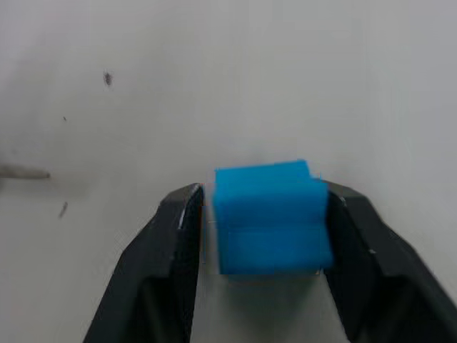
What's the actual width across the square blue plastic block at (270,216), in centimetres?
3.2 cm
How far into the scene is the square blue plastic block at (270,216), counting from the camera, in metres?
0.081 m
